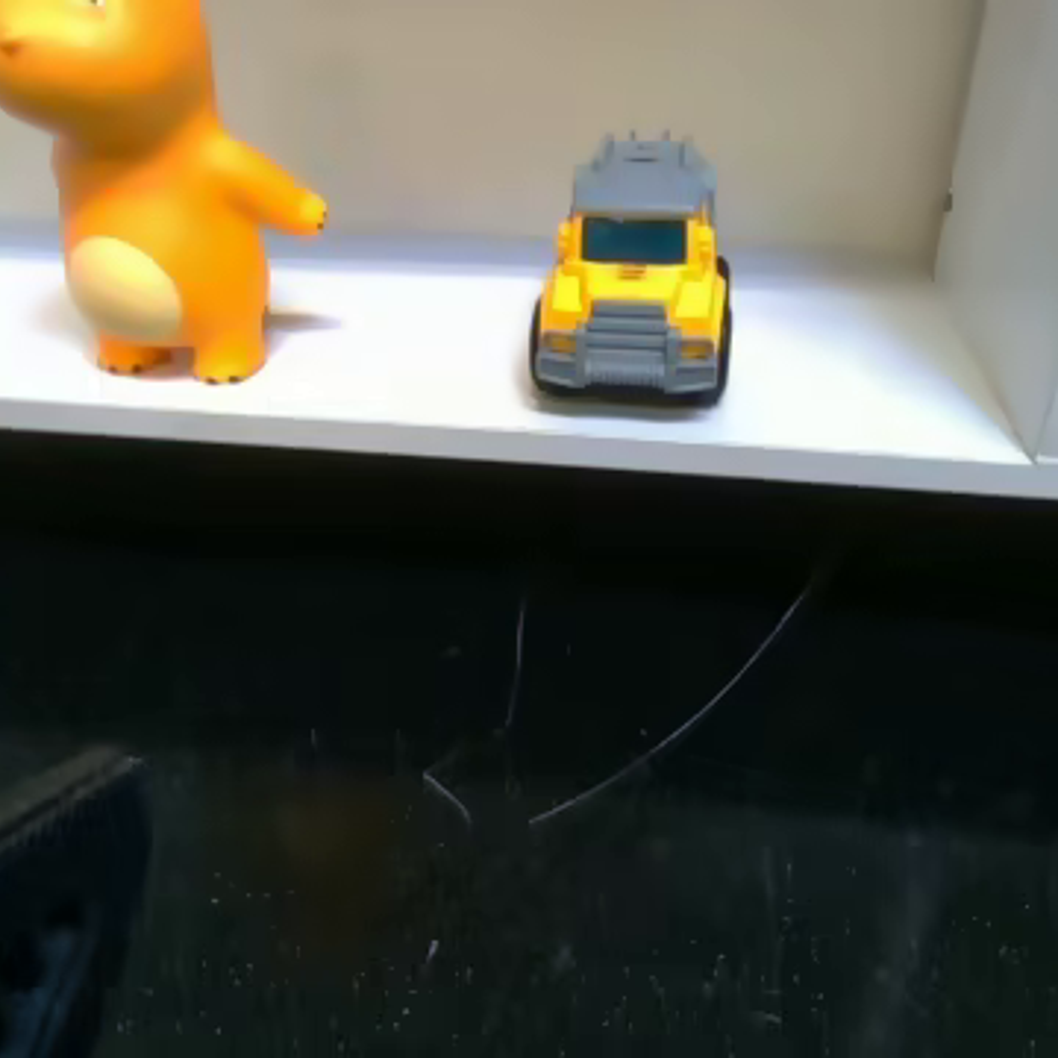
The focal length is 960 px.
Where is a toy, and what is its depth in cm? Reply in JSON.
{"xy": [630, 321], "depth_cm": 28.5}
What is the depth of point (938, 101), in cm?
40.4
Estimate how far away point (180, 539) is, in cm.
41.2
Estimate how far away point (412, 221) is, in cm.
47.1
